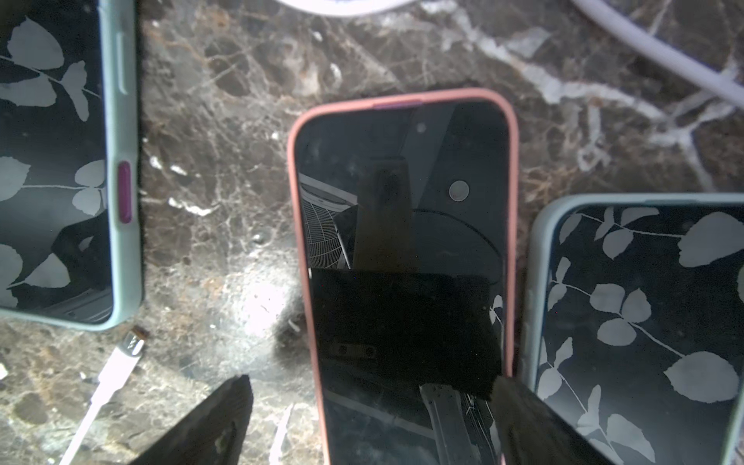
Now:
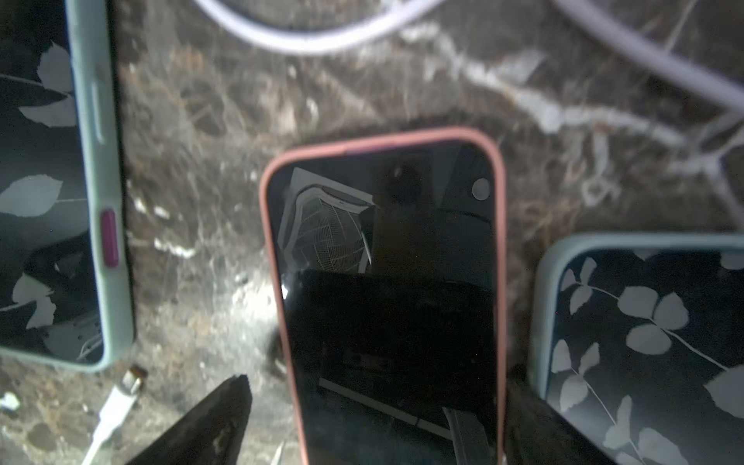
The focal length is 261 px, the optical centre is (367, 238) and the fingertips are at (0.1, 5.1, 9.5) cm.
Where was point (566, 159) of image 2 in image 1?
[565, 129]
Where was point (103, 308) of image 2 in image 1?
[114, 264]
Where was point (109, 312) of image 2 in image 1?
[120, 268]
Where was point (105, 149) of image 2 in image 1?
[126, 101]
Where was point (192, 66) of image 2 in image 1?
[218, 24]
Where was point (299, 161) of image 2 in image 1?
[328, 115]
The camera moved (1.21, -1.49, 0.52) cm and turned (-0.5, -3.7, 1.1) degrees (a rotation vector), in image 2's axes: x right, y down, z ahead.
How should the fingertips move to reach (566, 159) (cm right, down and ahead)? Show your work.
Match in image 1: (565, 129)
Lens distortion: small
With the camera's turn undone = (565, 129) rotated by (0.5, 3.7, -1.1) degrees = (591, 116)
Disparity in y = 116 - 159 = -43 px
Pixels from centre = 116 - 238 = -122 px
Depth = (focal length * move down - pixels from centre * move ahead) / disparity = (261 * (-1.49) - (-122) * 0.52) / (-43) = (-388.89 - (-63.44)) / (-43) = -325.45 / (-43) = 7.6 cm
Right of the camera: about 5.8 cm
Down from the camera: about -2.1 cm
Offset = (right, down, depth) - fingertips = (5.8, -2.1, 7.6) - (0.1, 5.1, 9.5) = (5.7, -7.2, -1.9) cm
Between the fingers? no
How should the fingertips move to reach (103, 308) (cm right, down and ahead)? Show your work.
Match in image 1: (114, 264)
Lens distortion: small
With the camera's turn undone = (114, 264) rotated by (0.5, 3.7, -1.1) degrees = (145, 265)
Disparity in y = 265 - 308 = -43 px
Pixels from centre = 265 - 238 = 27 px
Depth = (focal length * move down - pixels from centre * move ahead) / disparity = (261 * (-1.49) - 27 * 0.52) / (-43) = (-388.89 - 14.04) / (-43) = -402.93 / (-43) = 9.4 cm
Right of the camera = (x - centre x) * depth / focal length = (103 - 367) * 9.4 / 261 = -9.5 cm
Down from the camera = (y - centre y) * depth / focal length = (308 - 238) * 9.4 / 261 = 2.5 cm
Offset = (right, down, depth) - fingertips = (-9.5, 2.5, 9.4) - (0.1, 5.1, 9.5) = (-9.6, -2.6, -0.1) cm
Between the fingers? no
